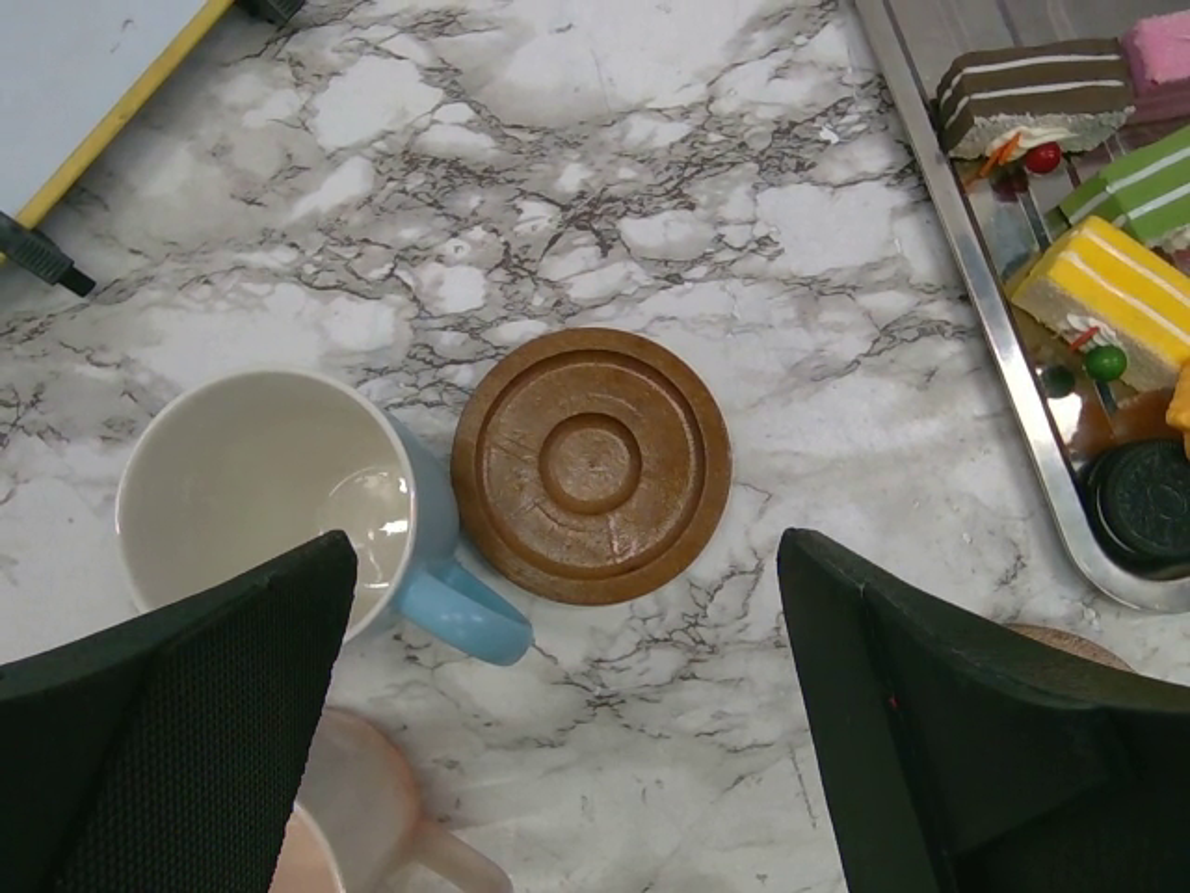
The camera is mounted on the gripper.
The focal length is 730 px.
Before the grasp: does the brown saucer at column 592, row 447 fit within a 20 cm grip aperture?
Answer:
yes
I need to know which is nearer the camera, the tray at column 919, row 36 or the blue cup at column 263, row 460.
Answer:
the blue cup
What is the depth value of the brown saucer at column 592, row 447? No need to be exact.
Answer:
29 cm
